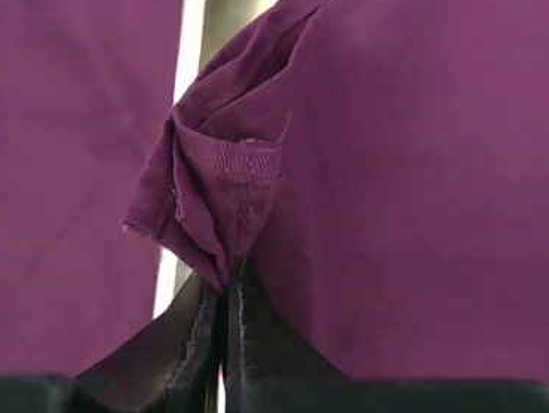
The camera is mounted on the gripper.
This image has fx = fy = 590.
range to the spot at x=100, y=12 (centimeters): 27
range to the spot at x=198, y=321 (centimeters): 10
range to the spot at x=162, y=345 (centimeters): 9
